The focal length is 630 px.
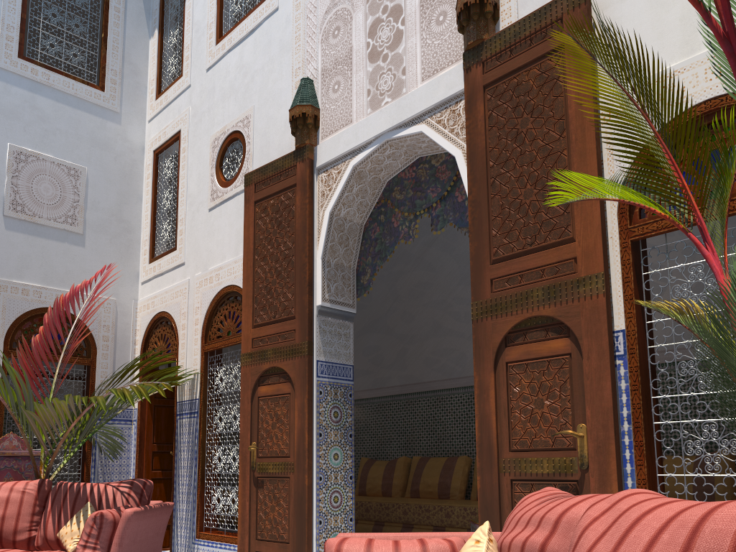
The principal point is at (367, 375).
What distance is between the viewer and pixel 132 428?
4994mm

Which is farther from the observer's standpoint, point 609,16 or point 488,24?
point 488,24

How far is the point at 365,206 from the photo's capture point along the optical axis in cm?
355

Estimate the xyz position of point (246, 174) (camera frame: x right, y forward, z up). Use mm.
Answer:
(-750, 3898, 1245)

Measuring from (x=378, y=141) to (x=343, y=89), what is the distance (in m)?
0.48

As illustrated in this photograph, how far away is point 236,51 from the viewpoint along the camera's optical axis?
4.37m

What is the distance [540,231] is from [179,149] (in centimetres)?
346

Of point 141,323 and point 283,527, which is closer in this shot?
point 283,527

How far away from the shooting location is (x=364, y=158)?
10.8ft

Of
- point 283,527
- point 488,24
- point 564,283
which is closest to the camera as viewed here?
point 564,283

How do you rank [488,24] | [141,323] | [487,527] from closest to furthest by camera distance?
[487,527] < [488,24] < [141,323]

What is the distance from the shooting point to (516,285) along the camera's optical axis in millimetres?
2465

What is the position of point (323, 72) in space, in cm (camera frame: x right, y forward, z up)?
(-26, 361, 174)

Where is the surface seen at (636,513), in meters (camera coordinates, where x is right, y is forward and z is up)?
(0.36, 0.84, -0.18)

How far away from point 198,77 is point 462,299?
279 centimetres

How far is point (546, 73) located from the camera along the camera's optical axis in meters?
2.46

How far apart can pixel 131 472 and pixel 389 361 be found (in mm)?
2610

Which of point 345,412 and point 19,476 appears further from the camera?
point 19,476

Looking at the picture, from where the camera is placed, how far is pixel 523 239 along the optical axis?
2.46m

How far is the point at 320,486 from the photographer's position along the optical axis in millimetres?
3340

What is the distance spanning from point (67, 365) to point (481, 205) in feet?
20.4

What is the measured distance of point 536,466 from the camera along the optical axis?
7.67 feet

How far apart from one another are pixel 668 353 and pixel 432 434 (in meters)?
2.18
